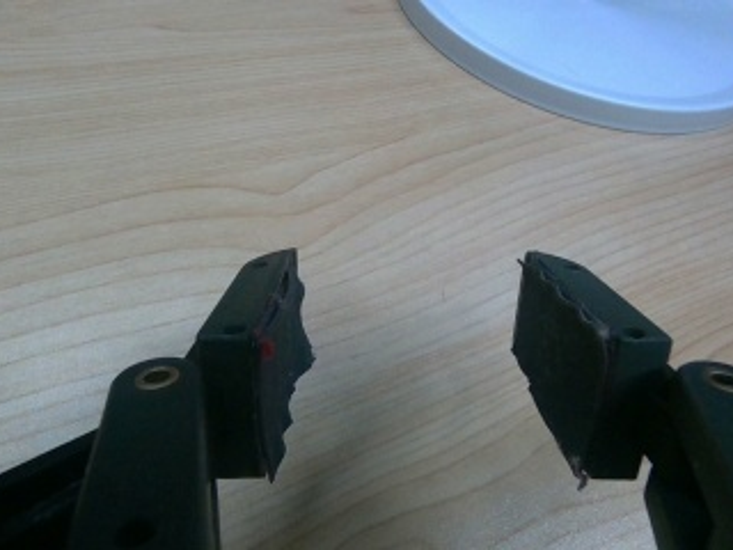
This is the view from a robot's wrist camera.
Distance of the surface at 651,303 relative to the surface at 129,152 in mm? Answer in JSON.

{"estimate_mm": 192}

which one closer to camera, the surface at 129,152 or the surface at 237,83? Answer in JSON.

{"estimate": "surface at 129,152"}

What's the distance from my viewpoint to the surface at 427,411 in mm? Answer in JSON.

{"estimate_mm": 140}

Camera-to-surface at 690,97 range in mm? Answer in JSON.

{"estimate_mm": 225}

I want to know how far the surface at 120,216 is from the camera. [mm] Answer in JSON.

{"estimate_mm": 162}

